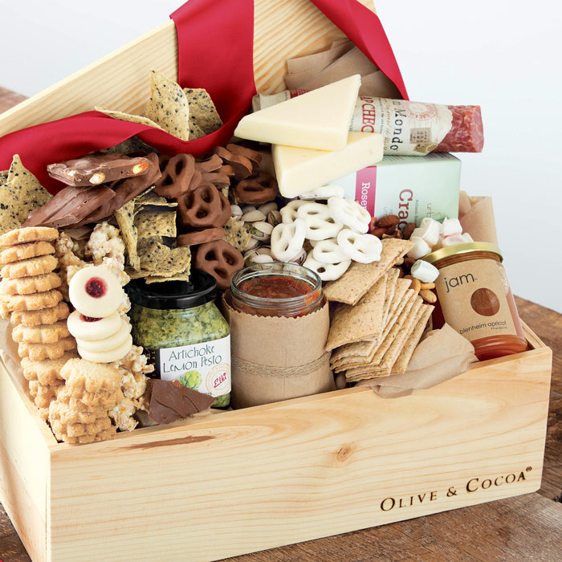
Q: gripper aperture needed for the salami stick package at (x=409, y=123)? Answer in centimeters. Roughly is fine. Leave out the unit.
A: 4
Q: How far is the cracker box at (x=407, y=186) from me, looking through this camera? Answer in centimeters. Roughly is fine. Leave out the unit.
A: 96
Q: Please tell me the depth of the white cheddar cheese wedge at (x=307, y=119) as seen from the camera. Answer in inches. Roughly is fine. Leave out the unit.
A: 36
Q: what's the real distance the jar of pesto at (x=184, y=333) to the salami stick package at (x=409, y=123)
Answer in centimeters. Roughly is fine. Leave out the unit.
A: 29
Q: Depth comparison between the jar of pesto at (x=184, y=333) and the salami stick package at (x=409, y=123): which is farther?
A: salami stick package
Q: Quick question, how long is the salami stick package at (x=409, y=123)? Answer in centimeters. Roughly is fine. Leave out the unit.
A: 19
